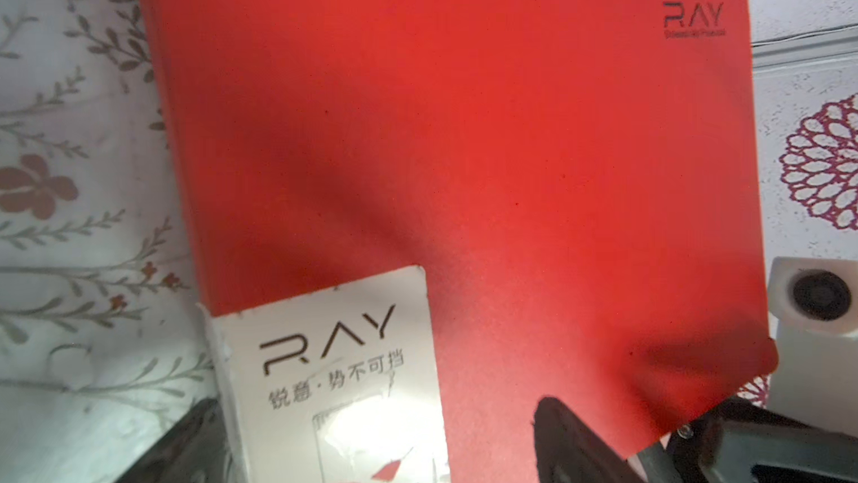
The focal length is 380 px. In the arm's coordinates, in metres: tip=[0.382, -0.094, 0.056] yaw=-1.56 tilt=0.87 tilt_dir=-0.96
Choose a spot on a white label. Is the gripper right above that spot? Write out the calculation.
White label: pixel (326, 365)
Going straight down, the gripper lands at: (379, 423)
Error right in the picture ≈ -0.012 m
Error up in the picture ≈ 0.016 m
Picture right, in the arm's axes = (cos(yaw), sin(yaw)) = (cos(-1.56), sin(-1.56)) = (0.011, -1.000)
Picture up, in the arm's axes = (-sin(yaw), cos(yaw)) = (1.000, 0.011)
Move = error right * picture right + error up * picture up = -0.012 * (0.011, -1.000) + 0.016 * (1.000, 0.011) = (0.016, 0.012) m
Goal = tip + move = (0.382, -0.094) + (0.016, 0.012) = (0.398, -0.082) m
Distance to move = sqrt(0.016^2 + 0.012^2) = 0.02000 m
Lined up (within 0.02 m)? 0.02000 >= 0.02, so no
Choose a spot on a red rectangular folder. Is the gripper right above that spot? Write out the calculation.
Red rectangular folder: pixel (454, 55)
Going straight down, the gripper lands at: (379, 423)
Error right in the picture ≈ 0.029 m
Error up in the picture ≈ 0.092 m
Picture right, in the arm's axes = (cos(yaw), sin(yaw)) = (cos(-1.56), sin(-1.56)) = (0.011, -1.000)
Picture up, in the arm's axes = (-sin(yaw), cos(yaw)) = (1.000, 0.011)
Move = error right * picture right + error up * picture up = 0.029 * (0.011, -1.000) + 0.092 * (1.000, 0.011) = (0.092, -0.028) m
Goal = tip + move = (0.382, -0.094) + (0.092, -0.028) = (0.474, -0.122) m
Distance to move = sqrt(0.092^2 + (-0.028)^2) = 0.096 m
Lined up (within 0.02 m)? 0.096 >= 0.02, so no
